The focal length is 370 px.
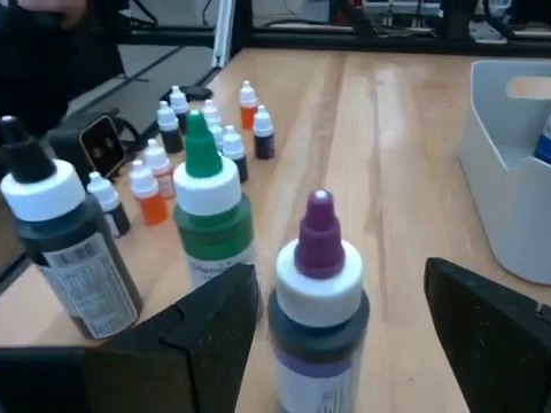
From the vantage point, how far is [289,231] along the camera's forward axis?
0.270 meters

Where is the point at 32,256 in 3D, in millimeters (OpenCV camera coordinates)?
(-105, 22, 170)

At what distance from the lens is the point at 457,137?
1.212 feet

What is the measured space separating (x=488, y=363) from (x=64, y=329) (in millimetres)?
217

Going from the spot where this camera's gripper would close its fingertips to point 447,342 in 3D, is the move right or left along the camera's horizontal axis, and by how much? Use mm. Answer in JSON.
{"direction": "right", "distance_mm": 23}

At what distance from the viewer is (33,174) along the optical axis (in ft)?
0.514

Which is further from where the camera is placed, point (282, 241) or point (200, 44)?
point (200, 44)

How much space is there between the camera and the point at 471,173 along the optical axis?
292 millimetres

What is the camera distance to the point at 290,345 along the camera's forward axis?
116 millimetres

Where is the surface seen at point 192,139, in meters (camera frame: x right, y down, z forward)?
(-0.032, -0.026, 0.148)

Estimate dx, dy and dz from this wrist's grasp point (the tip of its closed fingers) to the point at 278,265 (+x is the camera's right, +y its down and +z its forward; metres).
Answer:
(-0.019, -0.001, 0.008)

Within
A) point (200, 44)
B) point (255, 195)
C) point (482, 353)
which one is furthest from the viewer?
point (200, 44)

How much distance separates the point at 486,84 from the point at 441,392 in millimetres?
270

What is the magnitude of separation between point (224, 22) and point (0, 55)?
345 millimetres

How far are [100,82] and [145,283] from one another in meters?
3.013

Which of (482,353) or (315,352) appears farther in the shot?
(315,352)

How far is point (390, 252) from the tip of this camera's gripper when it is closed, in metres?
0.151

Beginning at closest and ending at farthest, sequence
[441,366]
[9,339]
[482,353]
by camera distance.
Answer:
[482,353], [441,366], [9,339]

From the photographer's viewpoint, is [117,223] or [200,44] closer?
[117,223]

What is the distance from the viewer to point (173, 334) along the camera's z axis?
0.064 metres

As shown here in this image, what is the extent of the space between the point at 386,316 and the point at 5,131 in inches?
7.76

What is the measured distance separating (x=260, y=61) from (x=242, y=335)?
572 millimetres

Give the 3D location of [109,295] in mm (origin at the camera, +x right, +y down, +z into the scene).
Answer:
(-82, 44, 192)

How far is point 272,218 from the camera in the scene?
28.3cm

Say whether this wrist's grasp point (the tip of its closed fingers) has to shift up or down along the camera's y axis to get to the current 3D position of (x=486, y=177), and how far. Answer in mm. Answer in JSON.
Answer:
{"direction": "up", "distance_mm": 40}

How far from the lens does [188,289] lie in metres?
0.232

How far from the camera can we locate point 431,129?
386 mm
